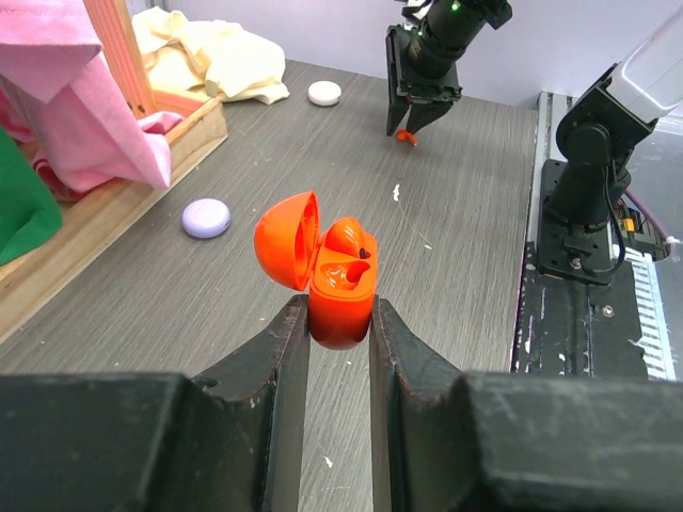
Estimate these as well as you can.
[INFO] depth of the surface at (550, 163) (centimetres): 53
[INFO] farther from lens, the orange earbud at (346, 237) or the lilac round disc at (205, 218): lilac round disc
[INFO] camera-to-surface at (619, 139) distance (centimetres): 37
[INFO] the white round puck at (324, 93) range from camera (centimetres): 62
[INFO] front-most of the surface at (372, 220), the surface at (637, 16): surface at (372, 220)
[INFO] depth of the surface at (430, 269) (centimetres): 42
